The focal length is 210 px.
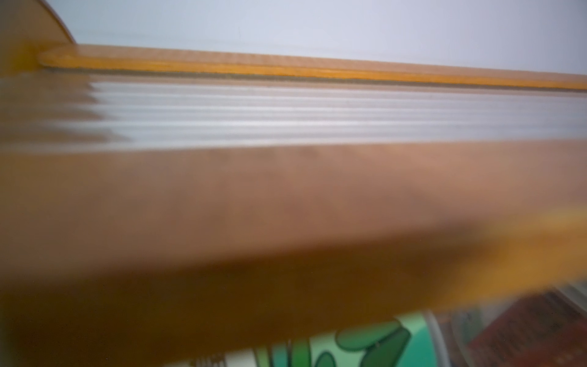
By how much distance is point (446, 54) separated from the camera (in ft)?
0.903

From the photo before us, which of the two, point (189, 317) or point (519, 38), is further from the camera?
point (519, 38)

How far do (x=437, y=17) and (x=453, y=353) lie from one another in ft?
1.074

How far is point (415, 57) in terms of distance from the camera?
27.3 centimetres

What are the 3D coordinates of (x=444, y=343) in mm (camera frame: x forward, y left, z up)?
(130, -96, -87)

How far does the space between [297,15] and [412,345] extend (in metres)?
0.286

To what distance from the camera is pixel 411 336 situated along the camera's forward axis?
0.252ft

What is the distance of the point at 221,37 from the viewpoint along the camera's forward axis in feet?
0.752

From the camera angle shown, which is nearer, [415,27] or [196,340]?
[196,340]

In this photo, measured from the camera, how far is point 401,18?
245 millimetres

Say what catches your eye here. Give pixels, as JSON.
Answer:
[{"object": "green-lidded jar", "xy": [366, 343]}]

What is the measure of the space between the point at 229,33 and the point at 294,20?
7.4 centimetres

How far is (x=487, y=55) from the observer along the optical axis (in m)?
0.283

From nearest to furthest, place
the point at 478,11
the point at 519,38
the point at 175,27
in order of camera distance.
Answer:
the point at 175,27 < the point at 478,11 < the point at 519,38

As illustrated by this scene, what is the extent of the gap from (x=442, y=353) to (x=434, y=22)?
1.068 ft

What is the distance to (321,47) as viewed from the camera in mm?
250

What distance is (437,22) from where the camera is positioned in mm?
252

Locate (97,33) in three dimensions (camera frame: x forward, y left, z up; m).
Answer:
(0.211, 0.200, 0.157)
